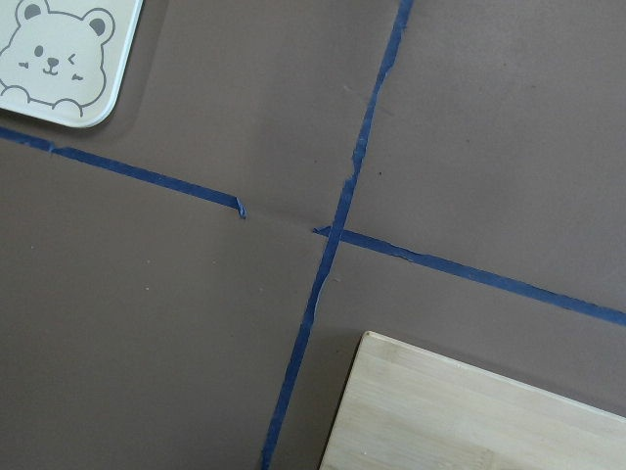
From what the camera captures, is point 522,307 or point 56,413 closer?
point 522,307

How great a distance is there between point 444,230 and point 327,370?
151mm

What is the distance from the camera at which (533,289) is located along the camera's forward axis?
35.8cm

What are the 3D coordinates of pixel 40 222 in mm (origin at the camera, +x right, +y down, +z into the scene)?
(-250, -10, 412)

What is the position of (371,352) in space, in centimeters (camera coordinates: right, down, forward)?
(4.5, 9.4, 35.8)

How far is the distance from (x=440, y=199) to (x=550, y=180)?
0.281ft

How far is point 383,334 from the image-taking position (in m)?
0.37

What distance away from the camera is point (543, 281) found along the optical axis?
0.36 metres

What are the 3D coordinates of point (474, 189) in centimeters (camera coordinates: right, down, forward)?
(13.0, -3.6, 36.5)

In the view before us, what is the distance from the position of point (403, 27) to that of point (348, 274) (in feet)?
0.69

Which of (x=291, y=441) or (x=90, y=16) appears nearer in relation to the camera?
(x=291, y=441)

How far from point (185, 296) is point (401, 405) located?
201 mm

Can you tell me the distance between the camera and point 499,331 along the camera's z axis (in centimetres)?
36.0

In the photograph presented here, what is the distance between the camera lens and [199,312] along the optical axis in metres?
0.39

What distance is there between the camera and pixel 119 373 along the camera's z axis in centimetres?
39.9

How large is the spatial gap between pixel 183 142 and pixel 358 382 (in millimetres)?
251

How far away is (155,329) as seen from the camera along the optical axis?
15.59 inches

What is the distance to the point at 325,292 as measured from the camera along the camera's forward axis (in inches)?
14.89

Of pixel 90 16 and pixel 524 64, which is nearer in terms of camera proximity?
pixel 524 64

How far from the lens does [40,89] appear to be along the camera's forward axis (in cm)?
41.4

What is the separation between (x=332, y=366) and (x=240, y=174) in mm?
180
